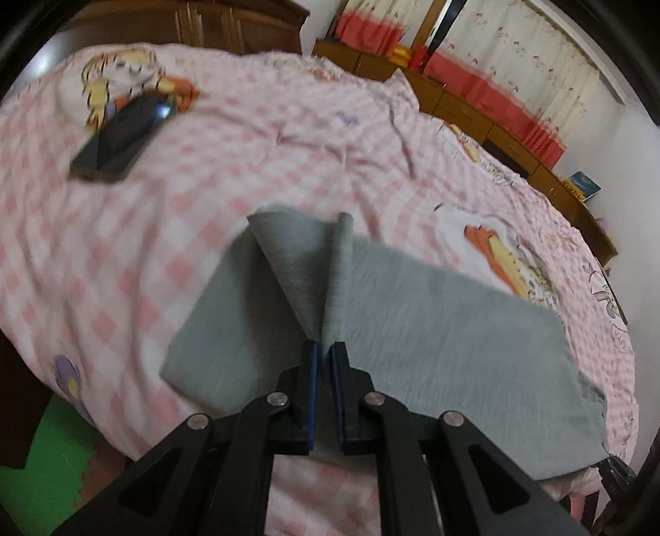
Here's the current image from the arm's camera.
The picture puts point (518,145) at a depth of 167.9 cm.
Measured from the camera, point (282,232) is 16.2 cm away.
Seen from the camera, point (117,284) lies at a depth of 12.5 cm.
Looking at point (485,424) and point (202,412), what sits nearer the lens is point (202,412).
